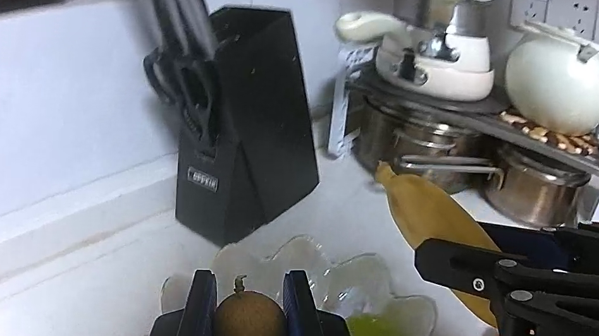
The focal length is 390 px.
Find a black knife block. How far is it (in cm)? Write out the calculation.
Location: (262, 168)
Edges: (244, 236), (257, 8)
Span in pixels = √((257 − 244)² + (236 − 8)²) = 228 px
Real span ≈ 23.6 cm
Distance from the camera = focal length × real span / span in pixels = 390 × 23.6 / 228 = 40.4 cm
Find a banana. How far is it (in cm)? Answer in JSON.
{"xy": [424, 211], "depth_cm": 16.7}
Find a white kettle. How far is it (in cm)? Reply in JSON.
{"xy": [557, 74], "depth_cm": 34.5}
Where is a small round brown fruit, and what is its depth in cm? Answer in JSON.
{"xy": [248, 323], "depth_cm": 10.5}
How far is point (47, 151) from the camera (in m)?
0.347
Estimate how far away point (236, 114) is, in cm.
33.4
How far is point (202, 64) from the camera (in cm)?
29.9
